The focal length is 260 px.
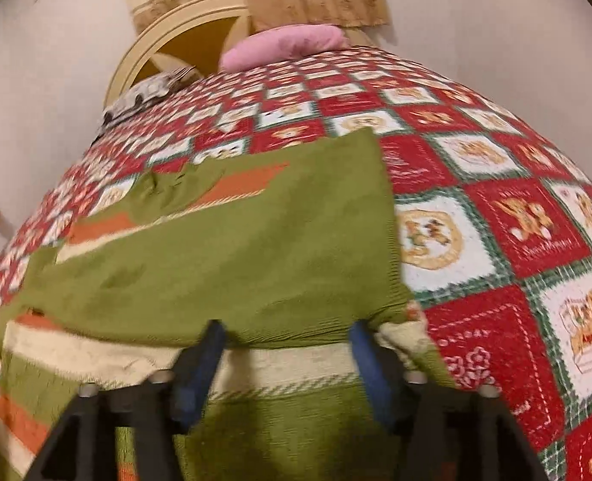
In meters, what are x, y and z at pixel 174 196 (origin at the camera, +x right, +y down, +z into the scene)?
(-0.128, -0.048, 0.255)

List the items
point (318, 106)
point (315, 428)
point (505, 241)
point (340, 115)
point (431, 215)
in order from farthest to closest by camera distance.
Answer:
point (318, 106) > point (340, 115) > point (431, 215) > point (505, 241) > point (315, 428)

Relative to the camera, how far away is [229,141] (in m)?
0.334

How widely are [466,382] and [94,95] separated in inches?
88.87

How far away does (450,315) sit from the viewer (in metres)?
0.110

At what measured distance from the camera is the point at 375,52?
79.2 centimetres

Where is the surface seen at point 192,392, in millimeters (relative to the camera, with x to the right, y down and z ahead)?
(-30, 44, 63)

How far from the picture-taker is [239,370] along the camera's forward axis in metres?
0.108

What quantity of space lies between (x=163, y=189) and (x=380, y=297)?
0.866ft

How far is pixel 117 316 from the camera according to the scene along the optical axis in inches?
5.68

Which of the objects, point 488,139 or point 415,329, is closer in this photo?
point 415,329

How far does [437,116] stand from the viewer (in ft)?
0.884

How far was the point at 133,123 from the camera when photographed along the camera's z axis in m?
0.913

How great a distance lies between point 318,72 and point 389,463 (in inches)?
28.31

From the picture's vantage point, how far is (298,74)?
23.94 inches

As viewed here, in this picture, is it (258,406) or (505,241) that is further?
(505,241)

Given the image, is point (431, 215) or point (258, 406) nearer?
point (258, 406)

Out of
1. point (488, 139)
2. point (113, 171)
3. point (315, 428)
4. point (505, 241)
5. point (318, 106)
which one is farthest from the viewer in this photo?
point (113, 171)

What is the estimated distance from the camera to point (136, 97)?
1084 mm

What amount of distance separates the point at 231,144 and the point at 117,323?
26.2cm

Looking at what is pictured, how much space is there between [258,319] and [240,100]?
0.540 m

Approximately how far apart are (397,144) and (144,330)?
0.260 meters

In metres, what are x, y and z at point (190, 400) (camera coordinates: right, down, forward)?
(-0.029, 0.045, 0.060)
